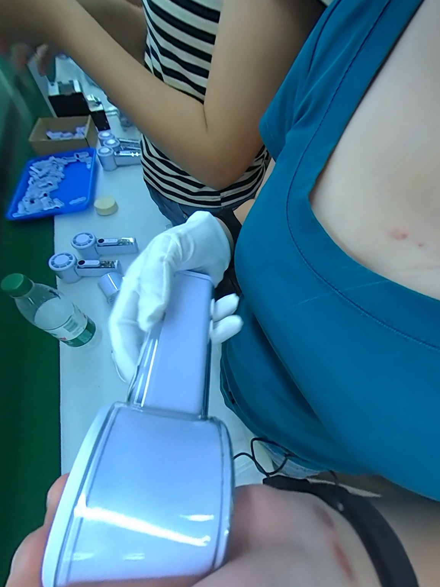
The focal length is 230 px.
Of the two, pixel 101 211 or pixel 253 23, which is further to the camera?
pixel 101 211

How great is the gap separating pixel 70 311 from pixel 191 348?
375 mm

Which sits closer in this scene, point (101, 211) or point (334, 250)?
point (334, 250)

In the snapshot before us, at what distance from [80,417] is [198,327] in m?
0.418

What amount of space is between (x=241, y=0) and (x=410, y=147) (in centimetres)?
25.6

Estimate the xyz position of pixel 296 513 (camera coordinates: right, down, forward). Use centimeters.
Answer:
(3.4, 9.7, 10.4)

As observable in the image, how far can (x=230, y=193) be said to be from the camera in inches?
16.72

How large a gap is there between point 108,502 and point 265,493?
7.3cm

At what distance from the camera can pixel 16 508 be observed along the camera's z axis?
2.560 ft

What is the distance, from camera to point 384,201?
120 mm

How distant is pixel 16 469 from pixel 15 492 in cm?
6.9

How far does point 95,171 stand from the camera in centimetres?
83.1

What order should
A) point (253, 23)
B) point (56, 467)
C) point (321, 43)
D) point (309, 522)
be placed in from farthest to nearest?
point (56, 467)
point (253, 23)
point (321, 43)
point (309, 522)

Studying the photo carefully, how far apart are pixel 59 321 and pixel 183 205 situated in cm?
30.6

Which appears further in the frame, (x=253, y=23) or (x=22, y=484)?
(x=22, y=484)

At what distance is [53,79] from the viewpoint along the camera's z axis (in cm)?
91.0

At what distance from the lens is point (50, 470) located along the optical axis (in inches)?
35.49

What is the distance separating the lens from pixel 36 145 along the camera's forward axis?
861mm

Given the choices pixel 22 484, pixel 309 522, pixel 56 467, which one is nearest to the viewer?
pixel 309 522

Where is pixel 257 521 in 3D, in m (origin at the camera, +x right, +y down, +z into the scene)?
(0.015, 0.094, 0.097)

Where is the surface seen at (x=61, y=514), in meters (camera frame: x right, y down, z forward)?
(-0.049, 0.068, 0.072)

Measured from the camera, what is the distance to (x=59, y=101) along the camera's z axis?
91.6cm

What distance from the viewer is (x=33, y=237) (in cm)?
79.0
